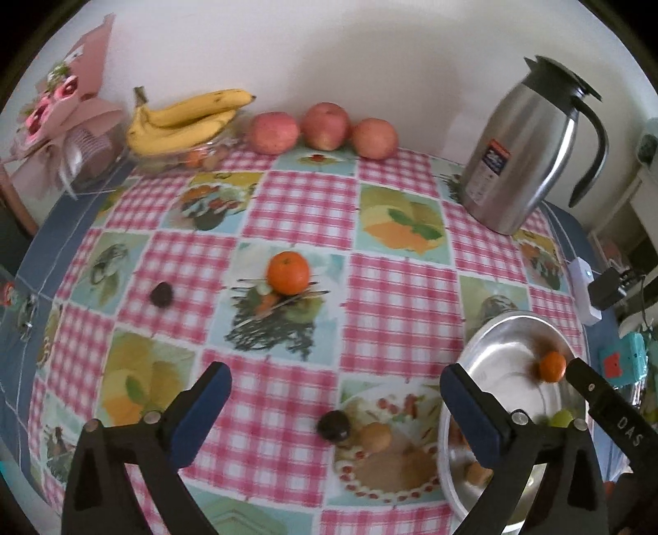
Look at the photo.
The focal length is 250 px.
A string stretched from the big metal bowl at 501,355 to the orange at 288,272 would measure 9.3 inches.
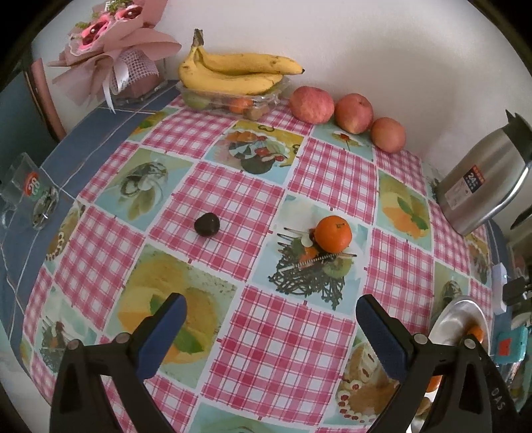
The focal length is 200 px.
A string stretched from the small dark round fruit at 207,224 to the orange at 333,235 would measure 5.0 inches.
